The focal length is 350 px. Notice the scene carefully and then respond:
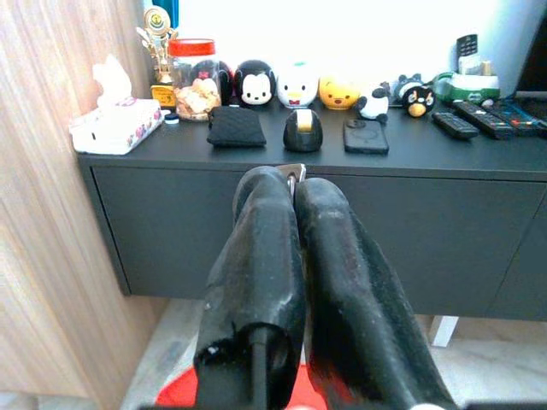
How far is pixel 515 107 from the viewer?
2.624 feet

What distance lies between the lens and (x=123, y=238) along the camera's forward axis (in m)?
0.703

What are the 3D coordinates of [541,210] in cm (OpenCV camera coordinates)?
(46.2, 2.0, 58.9)

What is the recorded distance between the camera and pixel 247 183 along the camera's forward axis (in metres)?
0.091

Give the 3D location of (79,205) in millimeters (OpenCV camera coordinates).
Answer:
(-351, 12, 635)

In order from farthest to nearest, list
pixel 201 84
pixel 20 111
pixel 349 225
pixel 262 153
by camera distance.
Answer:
1. pixel 201 84
2. pixel 262 153
3. pixel 20 111
4. pixel 349 225

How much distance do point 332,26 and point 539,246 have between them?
2.155 ft

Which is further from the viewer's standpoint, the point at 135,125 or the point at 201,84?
the point at 201,84

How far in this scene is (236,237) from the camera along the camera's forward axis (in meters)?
0.066

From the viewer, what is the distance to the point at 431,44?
0.866 metres

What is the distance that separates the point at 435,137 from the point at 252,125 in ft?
1.188

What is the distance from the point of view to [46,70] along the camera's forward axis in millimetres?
547

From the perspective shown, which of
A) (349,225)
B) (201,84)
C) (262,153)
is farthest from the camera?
(201,84)

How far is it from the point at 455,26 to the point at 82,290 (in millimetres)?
1016

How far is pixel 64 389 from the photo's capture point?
706 millimetres

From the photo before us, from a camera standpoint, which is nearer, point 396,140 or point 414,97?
point 396,140

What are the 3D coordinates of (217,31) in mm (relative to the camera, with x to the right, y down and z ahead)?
(-137, -428, 886)

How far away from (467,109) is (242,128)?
0.522 m

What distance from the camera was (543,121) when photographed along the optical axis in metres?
0.714

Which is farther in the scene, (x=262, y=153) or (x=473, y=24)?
(x=473, y=24)

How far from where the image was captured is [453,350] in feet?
3.050

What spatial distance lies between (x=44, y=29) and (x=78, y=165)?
8.63 inches

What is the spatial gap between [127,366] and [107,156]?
0.520 meters
